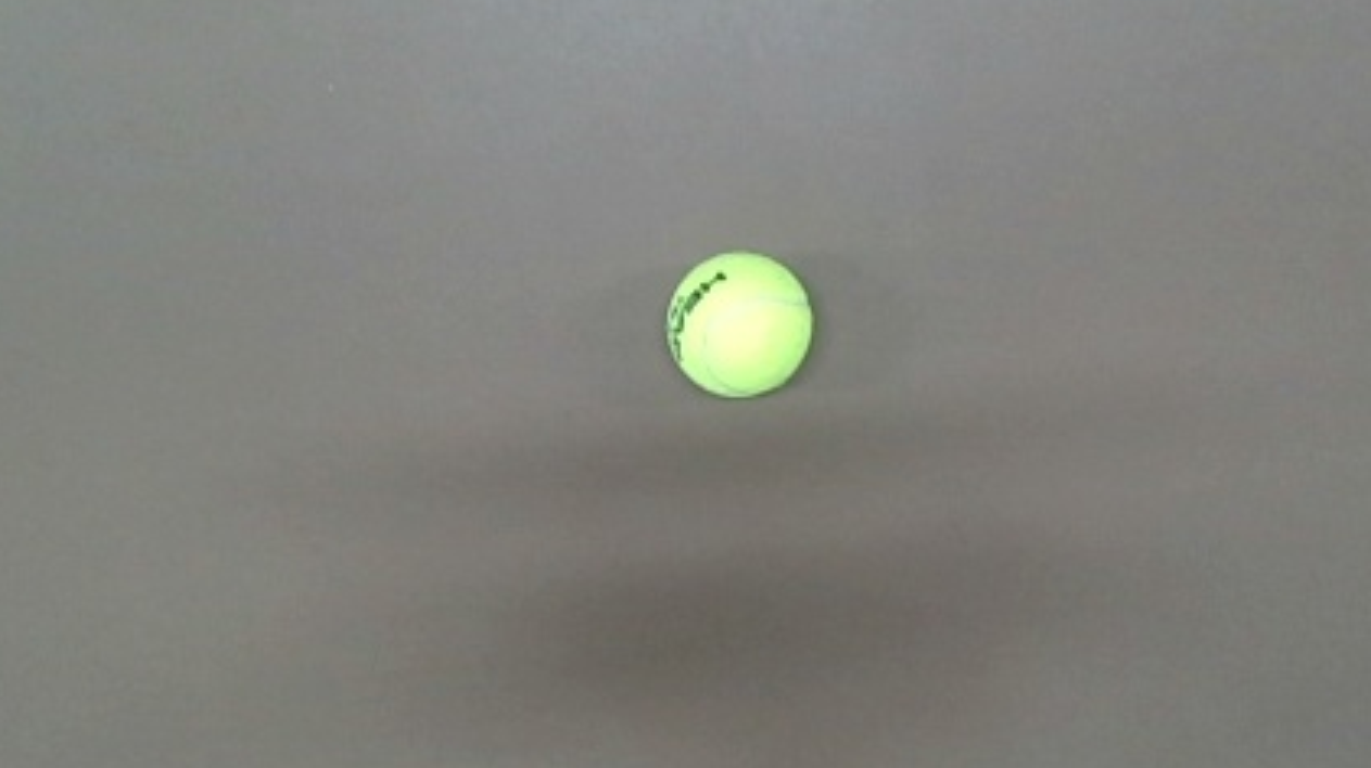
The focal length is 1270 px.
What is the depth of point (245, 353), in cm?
60.2
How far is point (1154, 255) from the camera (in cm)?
59.4
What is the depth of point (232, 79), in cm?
57.9
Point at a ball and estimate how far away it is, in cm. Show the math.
Pixel: (740, 317)
Opposite edges: (669, 323), (812, 323)
Apparent size = 812 - 669 = 143 px
Physical size ~ 6.4 cm
Depth = focal length * physical size / apparent size = 1270 * 6.4 / 143 = 56.8 cm
